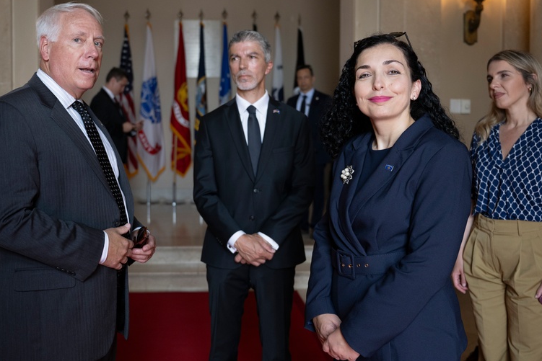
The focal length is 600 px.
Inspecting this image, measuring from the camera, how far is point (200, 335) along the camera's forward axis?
3.89 metres

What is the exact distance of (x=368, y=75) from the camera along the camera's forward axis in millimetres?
1685

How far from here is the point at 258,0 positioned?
8.04 meters

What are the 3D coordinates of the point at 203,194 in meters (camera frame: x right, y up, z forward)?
(-0.29, -0.06, 2.60)

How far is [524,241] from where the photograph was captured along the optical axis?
249 centimetres

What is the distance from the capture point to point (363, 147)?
179cm

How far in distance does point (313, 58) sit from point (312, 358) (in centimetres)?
535

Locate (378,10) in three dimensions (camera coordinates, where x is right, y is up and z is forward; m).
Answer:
(0.88, 1.39, 4.88)

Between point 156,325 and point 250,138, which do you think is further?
point 156,325

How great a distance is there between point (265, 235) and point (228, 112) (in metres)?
0.58

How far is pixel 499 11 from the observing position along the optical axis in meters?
5.02

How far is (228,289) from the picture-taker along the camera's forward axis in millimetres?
2587

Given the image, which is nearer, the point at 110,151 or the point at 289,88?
the point at 110,151

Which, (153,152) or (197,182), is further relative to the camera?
(153,152)

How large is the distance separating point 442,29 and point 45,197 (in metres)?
4.14

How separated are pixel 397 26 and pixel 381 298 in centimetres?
379

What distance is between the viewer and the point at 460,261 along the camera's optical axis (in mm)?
2647

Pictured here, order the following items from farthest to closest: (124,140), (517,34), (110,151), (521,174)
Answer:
(124,140), (517,34), (521,174), (110,151)

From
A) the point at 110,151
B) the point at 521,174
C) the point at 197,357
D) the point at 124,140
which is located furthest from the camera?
the point at 124,140

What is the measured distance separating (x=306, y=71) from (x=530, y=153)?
3.76 meters

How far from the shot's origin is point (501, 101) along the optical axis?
2.56 meters

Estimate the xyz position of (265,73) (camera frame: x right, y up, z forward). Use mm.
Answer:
(-23, 489, 2694)

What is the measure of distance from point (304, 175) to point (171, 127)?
5251 mm
